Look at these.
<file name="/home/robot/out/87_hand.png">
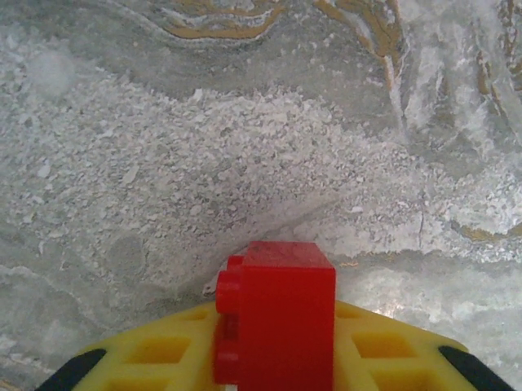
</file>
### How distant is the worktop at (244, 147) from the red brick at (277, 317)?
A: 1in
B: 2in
B: 2in

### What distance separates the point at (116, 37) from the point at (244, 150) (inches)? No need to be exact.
2in

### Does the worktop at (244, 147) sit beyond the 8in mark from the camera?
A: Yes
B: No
B: No

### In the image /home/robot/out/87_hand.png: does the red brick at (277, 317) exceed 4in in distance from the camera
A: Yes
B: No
B: No

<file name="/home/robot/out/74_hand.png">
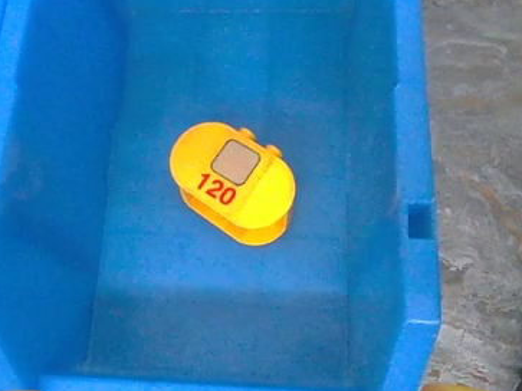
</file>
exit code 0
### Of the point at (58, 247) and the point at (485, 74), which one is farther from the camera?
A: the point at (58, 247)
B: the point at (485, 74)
B: the point at (485, 74)

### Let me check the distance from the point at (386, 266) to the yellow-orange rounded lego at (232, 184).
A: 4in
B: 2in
A: 4in

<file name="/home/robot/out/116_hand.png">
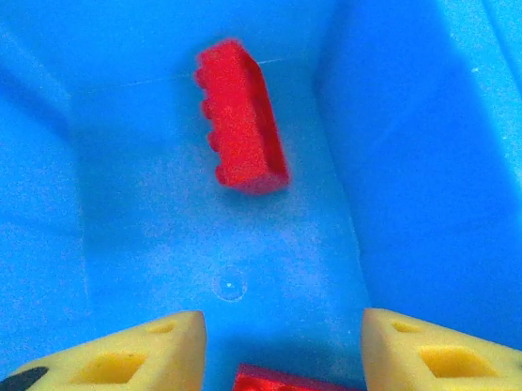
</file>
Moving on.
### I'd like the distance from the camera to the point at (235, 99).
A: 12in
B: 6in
B: 6in

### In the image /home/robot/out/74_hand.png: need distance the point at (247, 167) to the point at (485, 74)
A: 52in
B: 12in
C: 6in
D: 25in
C: 6in

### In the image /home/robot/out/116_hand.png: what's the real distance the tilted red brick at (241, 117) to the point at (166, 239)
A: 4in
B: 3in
B: 3in

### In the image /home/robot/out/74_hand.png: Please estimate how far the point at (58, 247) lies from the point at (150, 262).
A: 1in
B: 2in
B: 2in

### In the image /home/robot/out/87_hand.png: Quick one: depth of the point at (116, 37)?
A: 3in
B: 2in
A: 3in

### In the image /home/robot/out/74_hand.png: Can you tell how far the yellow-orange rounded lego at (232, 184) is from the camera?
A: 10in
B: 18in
A: 10in

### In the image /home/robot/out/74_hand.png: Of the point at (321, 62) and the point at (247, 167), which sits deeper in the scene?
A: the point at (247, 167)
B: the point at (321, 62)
B: the point at (321, 62)

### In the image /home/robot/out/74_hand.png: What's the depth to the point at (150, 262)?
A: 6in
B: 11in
B: 11in

